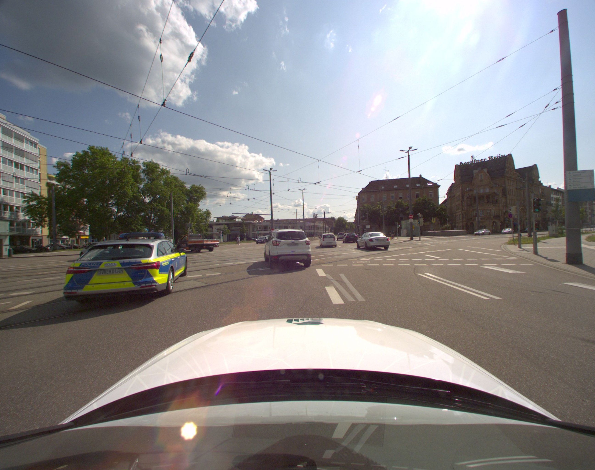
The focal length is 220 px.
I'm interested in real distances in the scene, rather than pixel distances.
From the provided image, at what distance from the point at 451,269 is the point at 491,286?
2.70m

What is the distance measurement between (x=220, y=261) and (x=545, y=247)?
22123 millimetres

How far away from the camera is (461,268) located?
28.8ft

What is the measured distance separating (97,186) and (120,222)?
10724 millimetres

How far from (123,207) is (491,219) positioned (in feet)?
328

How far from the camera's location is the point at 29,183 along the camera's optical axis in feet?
144

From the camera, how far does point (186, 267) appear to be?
323 inches

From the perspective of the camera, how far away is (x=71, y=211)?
43.3m

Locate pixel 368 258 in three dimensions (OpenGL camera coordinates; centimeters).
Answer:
(362, -135, -1213)

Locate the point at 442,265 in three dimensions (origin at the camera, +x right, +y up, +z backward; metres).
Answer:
(6.12, -1.36, -9.66)

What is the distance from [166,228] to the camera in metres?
59.5

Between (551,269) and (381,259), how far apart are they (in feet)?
20.0

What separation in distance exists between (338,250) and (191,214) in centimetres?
5324

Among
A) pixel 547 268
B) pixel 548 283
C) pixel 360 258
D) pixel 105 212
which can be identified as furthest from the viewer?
pixel 105 212

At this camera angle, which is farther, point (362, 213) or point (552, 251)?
point (362, 213)

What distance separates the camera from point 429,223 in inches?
2845

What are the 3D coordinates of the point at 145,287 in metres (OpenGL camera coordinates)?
(-3.25, -1.11, -4.63)

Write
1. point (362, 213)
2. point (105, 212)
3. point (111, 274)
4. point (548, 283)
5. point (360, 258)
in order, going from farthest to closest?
1. point (362, 213)
2. point (105, 212)
3. point (360, 258)
4. point (548, 283)
5. point (111, 274)

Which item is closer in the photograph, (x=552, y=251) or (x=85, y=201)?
(x=552, y=251)

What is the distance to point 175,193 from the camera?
52.8m

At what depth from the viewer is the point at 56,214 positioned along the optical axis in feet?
124

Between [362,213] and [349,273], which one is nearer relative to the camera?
[349,273]

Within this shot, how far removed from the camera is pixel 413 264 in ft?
32.8
